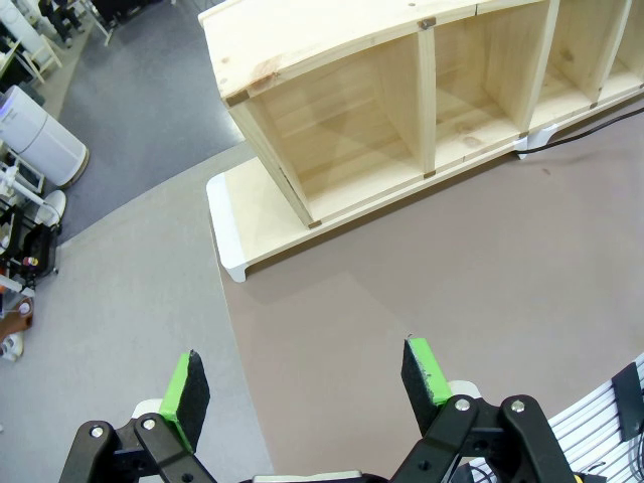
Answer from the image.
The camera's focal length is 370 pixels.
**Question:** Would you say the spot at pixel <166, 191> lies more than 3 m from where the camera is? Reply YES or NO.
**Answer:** NO

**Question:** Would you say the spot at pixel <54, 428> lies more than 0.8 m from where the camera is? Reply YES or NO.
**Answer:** YES

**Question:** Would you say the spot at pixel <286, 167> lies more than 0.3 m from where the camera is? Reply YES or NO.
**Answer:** YES

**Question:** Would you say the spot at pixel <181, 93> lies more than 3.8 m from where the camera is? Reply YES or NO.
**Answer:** NO

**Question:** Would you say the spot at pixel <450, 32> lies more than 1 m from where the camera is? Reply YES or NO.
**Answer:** NO

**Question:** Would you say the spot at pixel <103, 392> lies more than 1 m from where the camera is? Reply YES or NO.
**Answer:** YES

